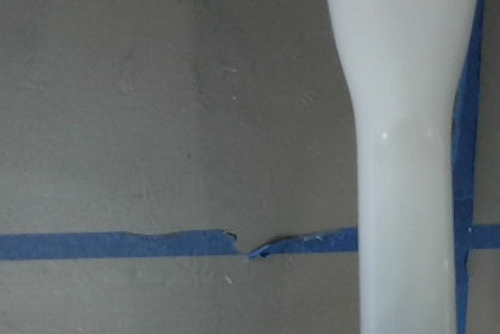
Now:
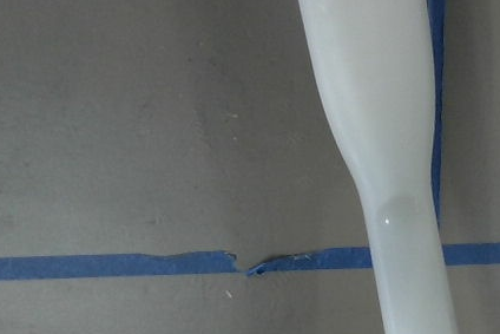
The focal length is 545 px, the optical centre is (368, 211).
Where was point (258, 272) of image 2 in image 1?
[262, 254]
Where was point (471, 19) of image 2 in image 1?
out of view
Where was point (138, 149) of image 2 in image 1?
[120, 109]
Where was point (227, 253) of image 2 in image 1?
[225, 232]
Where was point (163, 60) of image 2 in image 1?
[147, 2]
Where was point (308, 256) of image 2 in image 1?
[320, 237]
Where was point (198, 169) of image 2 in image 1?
[191, 134]
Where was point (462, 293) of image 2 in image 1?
[497, 280]
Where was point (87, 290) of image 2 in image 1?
[66, 274]
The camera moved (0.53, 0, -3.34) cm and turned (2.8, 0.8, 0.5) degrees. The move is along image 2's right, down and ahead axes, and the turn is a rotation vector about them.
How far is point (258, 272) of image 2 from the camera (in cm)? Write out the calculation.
Match in image 1: (262, 254)
Lens distortion: small
Without the rotation = (262, 254) rotated by (-2.8, -0.8, -0.5) degrees = (254, 282)
Shift in y = 282 - 272 = 10 px
Pixels from centre = 282 - 211 = 71 px
Depth = (focal length * move down - pixels from centre * move ahead) / shift = (545 * 0 - 71 * (-3.34)) / 10 = (0 - (-237.14)) / 10 = 237.14 / 10 = 23.7 cm
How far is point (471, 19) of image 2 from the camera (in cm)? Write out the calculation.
Match in image 1: out of view, so can't triangulate
Estimated depth ~ 21.6 cm
